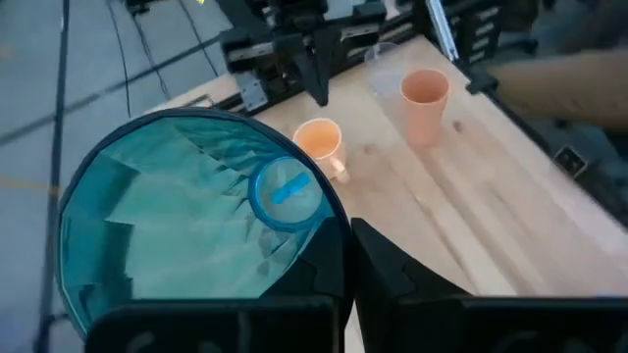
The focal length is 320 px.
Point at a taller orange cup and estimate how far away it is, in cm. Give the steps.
Position in the image: (424, 82)
Opposite edges: (424, 69), (424, 145)
Span in pixels = 145 - 69 = 76 px
True span: about 13.9 cm
Depth = focal length * true span / span in pixels = 320 * 13.9 / 76 = 58.5 cm
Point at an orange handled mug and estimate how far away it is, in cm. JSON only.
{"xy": [317, 137], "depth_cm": 59.0}
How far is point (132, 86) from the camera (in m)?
2.49
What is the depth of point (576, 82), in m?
0.76
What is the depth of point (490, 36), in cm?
79.6
